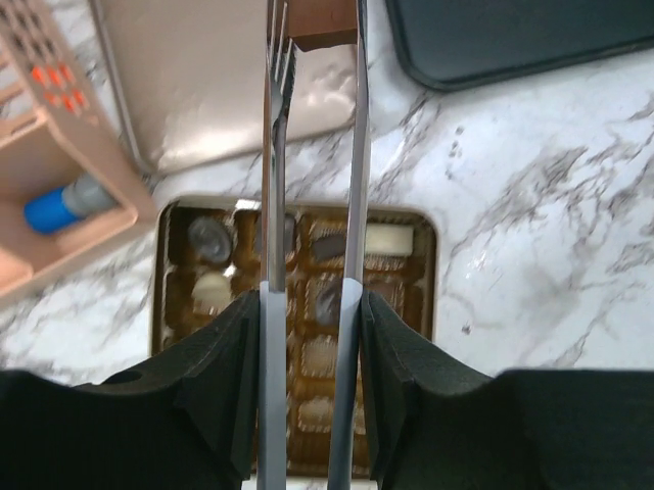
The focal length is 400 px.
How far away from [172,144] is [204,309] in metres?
0.13

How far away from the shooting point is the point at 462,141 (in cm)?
31.4

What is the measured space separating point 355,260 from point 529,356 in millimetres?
253

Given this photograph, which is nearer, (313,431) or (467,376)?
(467,376)

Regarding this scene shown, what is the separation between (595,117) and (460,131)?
10.9 cm

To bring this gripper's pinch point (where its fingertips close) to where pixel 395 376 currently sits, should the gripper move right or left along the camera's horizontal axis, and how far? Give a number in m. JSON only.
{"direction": "right", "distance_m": 0.018}

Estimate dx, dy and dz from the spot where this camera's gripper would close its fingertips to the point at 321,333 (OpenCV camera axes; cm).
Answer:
(0.0, 4.0, 13.3)

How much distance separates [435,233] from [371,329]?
165 millimetres

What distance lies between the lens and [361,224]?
0.14 metres

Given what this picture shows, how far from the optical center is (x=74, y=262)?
0.29 metres

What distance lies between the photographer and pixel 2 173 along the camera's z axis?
0.809ft

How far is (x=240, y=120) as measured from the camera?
12.17 inches

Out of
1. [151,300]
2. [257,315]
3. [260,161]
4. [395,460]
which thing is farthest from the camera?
[260,161]

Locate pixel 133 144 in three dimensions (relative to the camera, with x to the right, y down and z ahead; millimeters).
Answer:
(-153, -82, 309)

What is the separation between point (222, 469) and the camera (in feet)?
0.27

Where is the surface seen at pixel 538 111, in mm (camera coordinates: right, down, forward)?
(164, -109, 314)

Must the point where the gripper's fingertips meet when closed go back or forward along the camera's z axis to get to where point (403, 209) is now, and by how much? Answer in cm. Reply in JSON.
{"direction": "forward", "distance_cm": 10.6}

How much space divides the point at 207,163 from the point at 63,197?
104 mm

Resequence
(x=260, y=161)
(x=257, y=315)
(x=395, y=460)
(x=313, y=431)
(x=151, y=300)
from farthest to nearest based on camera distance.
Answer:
(x=260, y=161) → (x=313, y=431) → (x=151, y=300) → (x=257, y=315) → (x=395, y=460)

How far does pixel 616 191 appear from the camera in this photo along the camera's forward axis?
0.32 m

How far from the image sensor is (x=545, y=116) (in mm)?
314

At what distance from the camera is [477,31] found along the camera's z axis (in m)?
0.31

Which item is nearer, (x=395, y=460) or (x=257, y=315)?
(x=395, y=460)

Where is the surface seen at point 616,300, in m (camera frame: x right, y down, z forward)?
(0.229, 0.040, 0.317)

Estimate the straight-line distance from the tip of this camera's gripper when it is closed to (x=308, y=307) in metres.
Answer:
0.13

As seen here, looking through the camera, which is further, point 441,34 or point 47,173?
point 441,34
